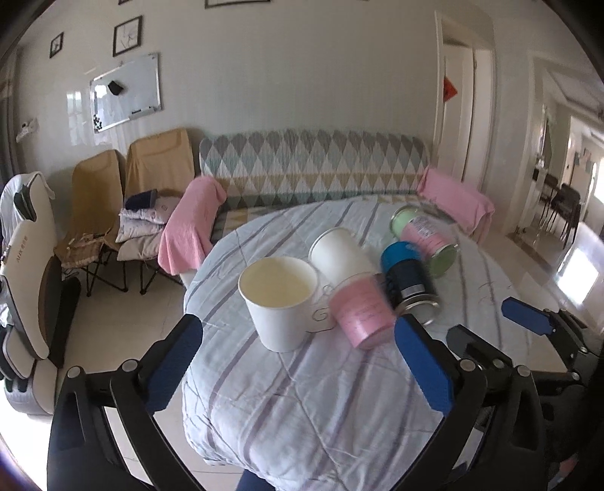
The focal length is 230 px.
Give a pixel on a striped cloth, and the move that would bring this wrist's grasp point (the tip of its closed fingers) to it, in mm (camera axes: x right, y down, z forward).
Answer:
(302,416), offset (5, 119, 44)

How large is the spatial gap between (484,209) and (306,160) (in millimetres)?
1121

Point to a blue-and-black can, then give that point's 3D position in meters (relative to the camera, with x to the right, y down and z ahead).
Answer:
[410,285], at (0.129, 0.042, 0.241)

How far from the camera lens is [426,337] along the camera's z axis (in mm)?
83

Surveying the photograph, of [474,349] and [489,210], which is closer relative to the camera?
[474,349]

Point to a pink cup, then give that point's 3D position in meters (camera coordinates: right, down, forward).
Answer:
(362, 315), at (0.065, 0.066, 0.217)

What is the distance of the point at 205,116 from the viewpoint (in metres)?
1.223

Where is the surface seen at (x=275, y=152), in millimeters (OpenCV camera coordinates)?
(-124, -567, 1286)

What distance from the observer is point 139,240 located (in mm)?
1055

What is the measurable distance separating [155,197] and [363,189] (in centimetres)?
130.0

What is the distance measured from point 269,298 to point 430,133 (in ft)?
6.733

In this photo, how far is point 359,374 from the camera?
20.9cm

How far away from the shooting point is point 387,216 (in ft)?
1.606

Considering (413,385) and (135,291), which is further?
(135,291)

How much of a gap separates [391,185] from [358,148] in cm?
34.4

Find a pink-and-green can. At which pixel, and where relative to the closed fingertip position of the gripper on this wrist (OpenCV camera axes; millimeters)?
(427,236), offset (203, -54, 191)

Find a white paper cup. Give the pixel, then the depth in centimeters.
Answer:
(278, 302), 19.0 centimeters

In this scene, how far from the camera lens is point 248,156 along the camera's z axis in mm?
1261

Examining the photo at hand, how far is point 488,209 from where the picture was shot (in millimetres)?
1019

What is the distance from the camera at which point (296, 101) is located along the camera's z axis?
4.203 feet

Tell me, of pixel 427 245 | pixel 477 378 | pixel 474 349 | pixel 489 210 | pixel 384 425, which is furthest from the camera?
pixel 489 210

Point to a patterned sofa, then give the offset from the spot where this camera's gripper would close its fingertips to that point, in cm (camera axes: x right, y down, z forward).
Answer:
(313, 166), offset (10.3, -53.3, 121.6)

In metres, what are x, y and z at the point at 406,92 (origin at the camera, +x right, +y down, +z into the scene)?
(0.832, -1.192, 1.328)
